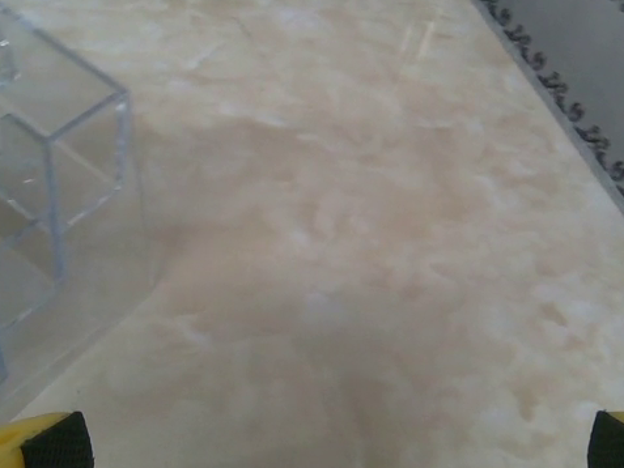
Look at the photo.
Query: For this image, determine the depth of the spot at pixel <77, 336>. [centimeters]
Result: approx. 18.5 centimeters
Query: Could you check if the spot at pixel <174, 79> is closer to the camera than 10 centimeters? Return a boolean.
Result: false
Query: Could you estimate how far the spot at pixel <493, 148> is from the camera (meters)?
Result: approx. 0.287 meters
